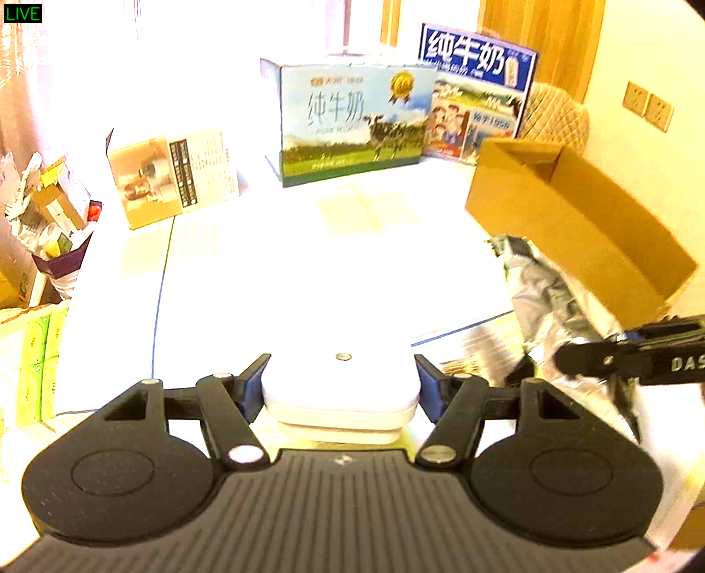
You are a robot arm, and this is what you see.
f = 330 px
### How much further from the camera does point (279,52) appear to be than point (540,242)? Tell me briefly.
It's 0.736 m farther away.

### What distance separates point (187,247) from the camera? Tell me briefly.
The depth is 0.400 m.

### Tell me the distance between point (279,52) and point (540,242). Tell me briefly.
They're about 1.262 m apart.

